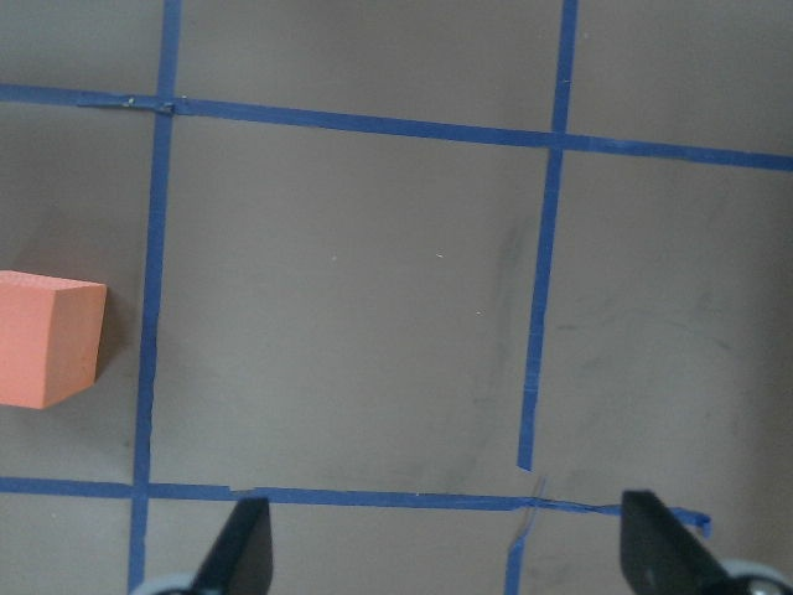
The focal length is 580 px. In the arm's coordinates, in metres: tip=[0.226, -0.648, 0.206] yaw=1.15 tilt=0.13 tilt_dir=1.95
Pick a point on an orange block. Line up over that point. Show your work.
Orange block: pixel (51, 316)
Going straight down, the gripper lands at: (390, 386)
Error right in the image ≈ -0.180 m
Error up in the image ≈ 0.052 m
Image right, in the arm's axes = (cos(yaw), sin(yaw)) = (cos(1.15), sin(1.15)) = (0.408, 0.913)
Image up, in the arm's axes = (-sin(yaw), cos(yaw)) = (-0.913, 0.408)
Move = error right × image right + error up × image up = -0.180 × (0.408, 0.913) + 0.052 × (-0.913, 0.408) = (-0.121, -0.143) m
Goal = tip + move = (0.226, -0.648) + (-0.121, -0.143) = (0.105, -0.791) m
Length of the move = √((-0.121)² + (-0.143)²) = 0.187 m
Already lined up (within 0.02 m)? 0.187 ≥ 0.02, so no
